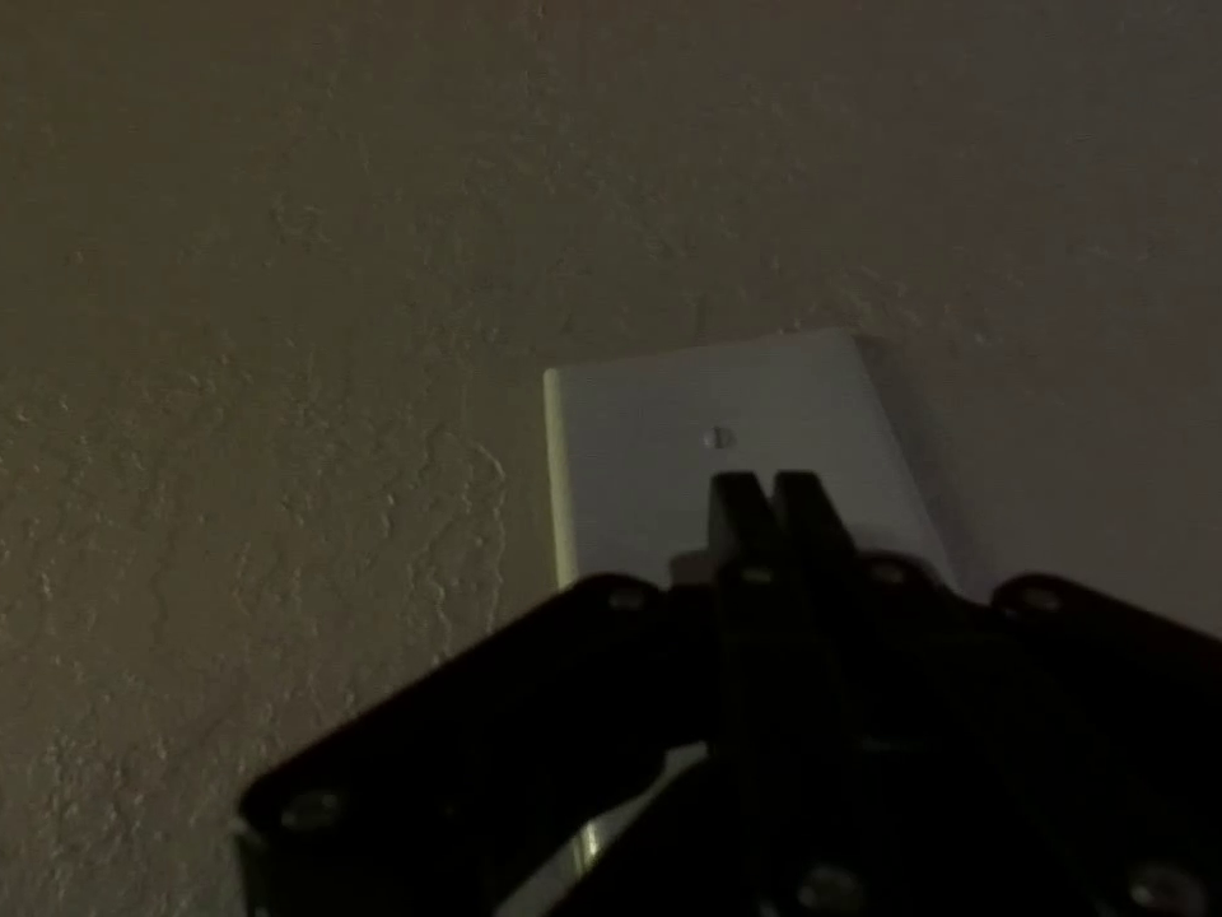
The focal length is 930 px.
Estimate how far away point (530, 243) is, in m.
0.287
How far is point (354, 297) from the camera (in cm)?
27.9
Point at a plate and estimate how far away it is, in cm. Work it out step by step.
Location: (635, 460)
Endpoints: (551, 480), (903, 455)
Size in pixels = √((903 - 551)² + (480 - 455)²) = 353 px
Real size ≈ 8.2 cm
Depth = focal length × real size / size in pixels = 930 × 8.2 / 353 = 21.6 cm
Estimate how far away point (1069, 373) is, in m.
0.229
